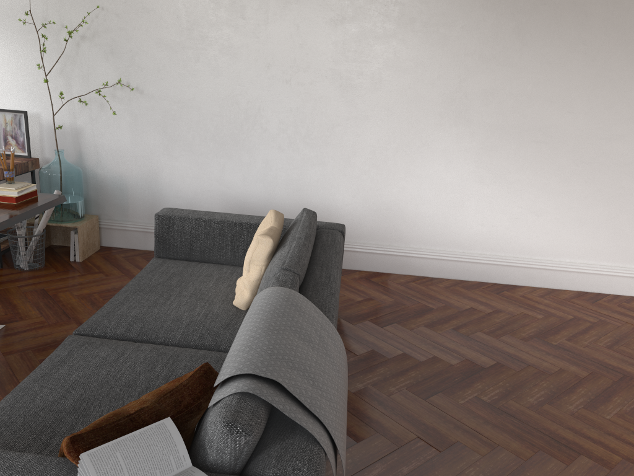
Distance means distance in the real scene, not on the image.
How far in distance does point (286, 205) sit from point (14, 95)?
238 cm

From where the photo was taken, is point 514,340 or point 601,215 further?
point 601,215

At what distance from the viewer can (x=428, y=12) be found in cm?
406

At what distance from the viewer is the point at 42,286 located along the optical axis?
3885mm

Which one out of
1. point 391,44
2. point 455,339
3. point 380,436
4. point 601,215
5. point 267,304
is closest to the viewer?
point 267,304

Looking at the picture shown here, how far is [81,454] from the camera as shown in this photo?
4.07 ft

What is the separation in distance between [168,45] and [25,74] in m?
1.21

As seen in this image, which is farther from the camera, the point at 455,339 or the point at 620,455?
the point at 455,339

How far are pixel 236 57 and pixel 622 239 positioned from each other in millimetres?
3425

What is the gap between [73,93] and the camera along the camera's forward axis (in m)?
4.42

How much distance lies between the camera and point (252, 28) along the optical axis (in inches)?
164

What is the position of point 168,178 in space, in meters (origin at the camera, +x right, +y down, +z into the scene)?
(-1.24, -0.59, 4.59)

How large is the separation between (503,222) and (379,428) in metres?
2.49

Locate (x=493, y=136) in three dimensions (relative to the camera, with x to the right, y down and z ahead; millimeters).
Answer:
(1385, -892, 4300)

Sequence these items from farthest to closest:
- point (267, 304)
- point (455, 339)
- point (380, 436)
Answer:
point (455, 339)
point (380, 436)
point (267, 304)

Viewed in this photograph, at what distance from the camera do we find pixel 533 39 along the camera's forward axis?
13.3 ft

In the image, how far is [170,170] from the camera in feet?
15.0

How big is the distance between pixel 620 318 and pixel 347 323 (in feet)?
6.94

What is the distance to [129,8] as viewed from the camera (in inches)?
165

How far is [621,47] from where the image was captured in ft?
13.3

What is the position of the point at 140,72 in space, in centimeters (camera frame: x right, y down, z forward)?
(-140, -140, 434)

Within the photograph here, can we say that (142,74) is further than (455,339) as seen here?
Yes

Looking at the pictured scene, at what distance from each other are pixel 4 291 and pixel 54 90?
171 cm
